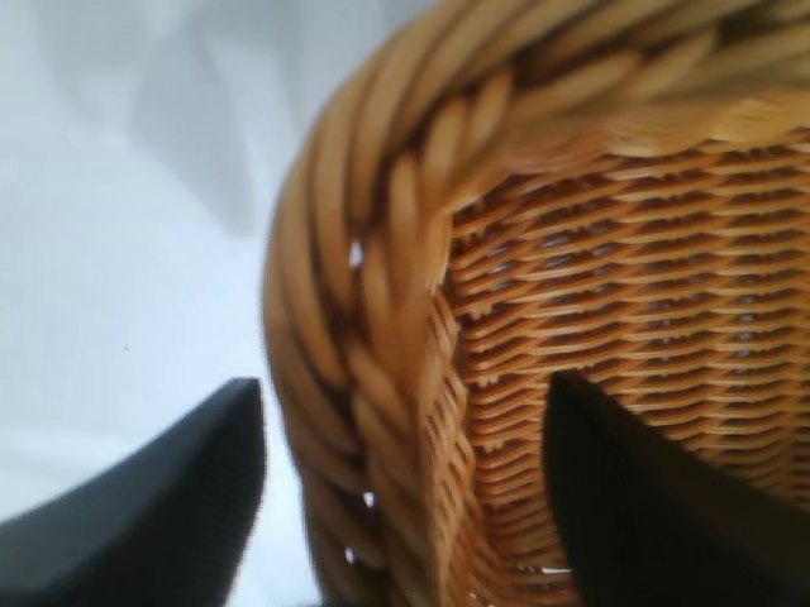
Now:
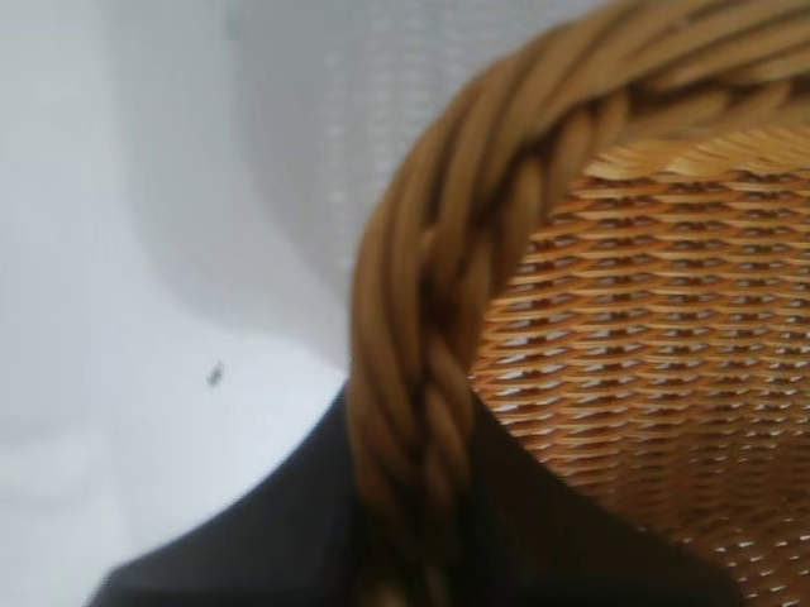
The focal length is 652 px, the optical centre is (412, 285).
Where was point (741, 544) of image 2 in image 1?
out of view
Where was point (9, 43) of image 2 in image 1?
out of view
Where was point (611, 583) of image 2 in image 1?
on the gripper
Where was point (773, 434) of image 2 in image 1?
out of view
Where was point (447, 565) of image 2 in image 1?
on the gripper
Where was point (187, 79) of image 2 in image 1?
out of view
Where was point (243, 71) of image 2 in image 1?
out of view
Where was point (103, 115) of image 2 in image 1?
out of view
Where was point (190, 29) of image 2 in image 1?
out of view
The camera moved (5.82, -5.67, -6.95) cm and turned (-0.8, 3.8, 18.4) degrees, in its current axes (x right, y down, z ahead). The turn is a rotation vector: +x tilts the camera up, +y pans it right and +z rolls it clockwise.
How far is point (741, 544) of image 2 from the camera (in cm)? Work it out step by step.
Match in image 1: out of view, so can't triangulate
Estimated depth ≈ 19.3 cm
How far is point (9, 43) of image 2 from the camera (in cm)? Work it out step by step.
Match in image 1: out of view, so can't triangulate
Estimated depth ≈ 18.7 cm
